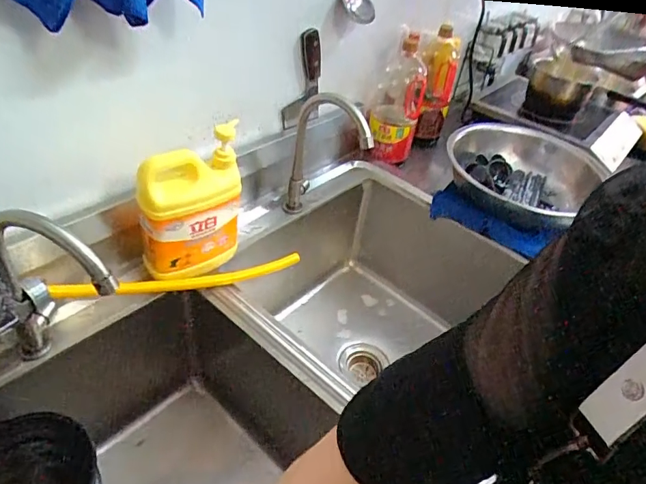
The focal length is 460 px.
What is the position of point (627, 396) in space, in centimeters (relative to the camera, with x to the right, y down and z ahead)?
(13.5, 6.9, 20.6)

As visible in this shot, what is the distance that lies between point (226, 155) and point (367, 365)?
0.617 metres

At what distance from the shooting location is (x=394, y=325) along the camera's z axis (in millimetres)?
1125

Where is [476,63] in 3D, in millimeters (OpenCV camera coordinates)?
(450, -526, 1362)

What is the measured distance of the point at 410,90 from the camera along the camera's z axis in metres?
1.020

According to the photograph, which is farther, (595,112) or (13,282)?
(595,112)

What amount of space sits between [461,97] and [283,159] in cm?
77.2

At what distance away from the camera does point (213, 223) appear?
68.5 centimetres

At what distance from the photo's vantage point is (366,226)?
3.668ft

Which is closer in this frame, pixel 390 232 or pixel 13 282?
pixel 13 282

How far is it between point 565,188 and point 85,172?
1104 millimetres

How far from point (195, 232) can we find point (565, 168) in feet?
2.697

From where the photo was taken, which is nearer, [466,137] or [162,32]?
[162,32]

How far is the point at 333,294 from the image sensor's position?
1.132 metres

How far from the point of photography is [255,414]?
856mm

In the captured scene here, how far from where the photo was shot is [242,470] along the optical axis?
1.132 m

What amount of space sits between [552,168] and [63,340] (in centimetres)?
101.5

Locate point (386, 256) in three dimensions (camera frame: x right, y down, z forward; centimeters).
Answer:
(16.5, 3.8, 120.2)

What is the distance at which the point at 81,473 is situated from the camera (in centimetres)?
59.7

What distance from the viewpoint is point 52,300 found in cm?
63.2

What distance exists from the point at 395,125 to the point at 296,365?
0.629 meters

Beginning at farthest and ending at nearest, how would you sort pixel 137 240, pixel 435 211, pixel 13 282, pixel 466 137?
pixel 466 137
pixel 435 211
pixel 137 240
pixel 13 282

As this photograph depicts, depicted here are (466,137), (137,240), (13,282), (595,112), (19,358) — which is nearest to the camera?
(13,282)
